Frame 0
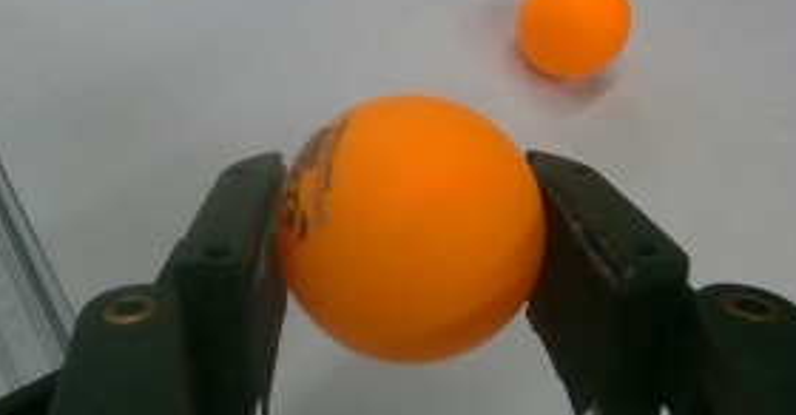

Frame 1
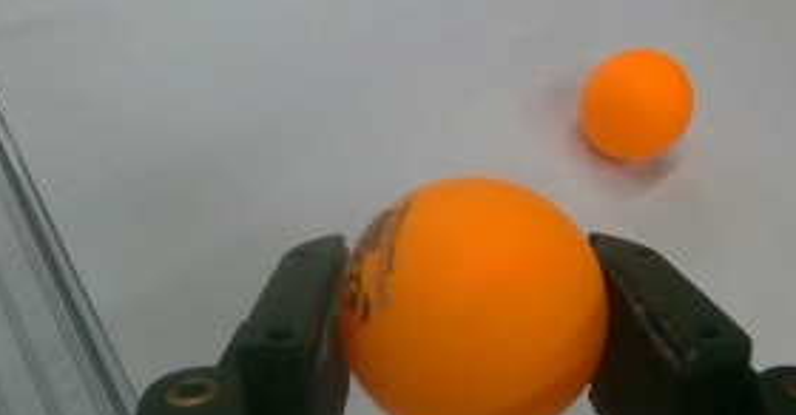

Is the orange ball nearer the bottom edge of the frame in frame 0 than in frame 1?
No
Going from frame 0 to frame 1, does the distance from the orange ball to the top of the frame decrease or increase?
Increase
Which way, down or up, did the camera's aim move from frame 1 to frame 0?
Down
